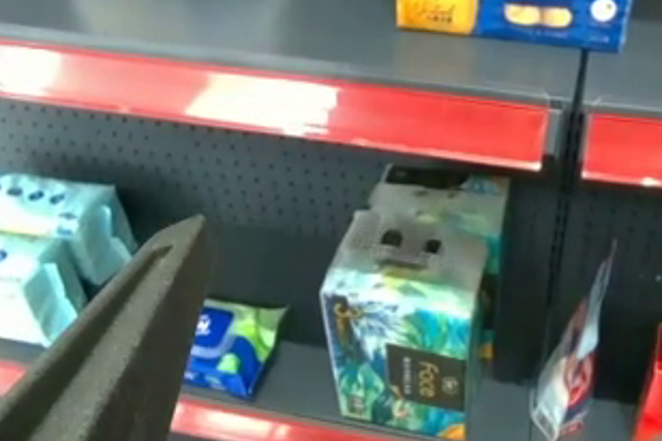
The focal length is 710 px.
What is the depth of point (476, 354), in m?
0.691
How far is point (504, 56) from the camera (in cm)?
47.8
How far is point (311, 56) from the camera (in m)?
0.465
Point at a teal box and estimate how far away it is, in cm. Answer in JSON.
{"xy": [403, 277], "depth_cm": 61.5}
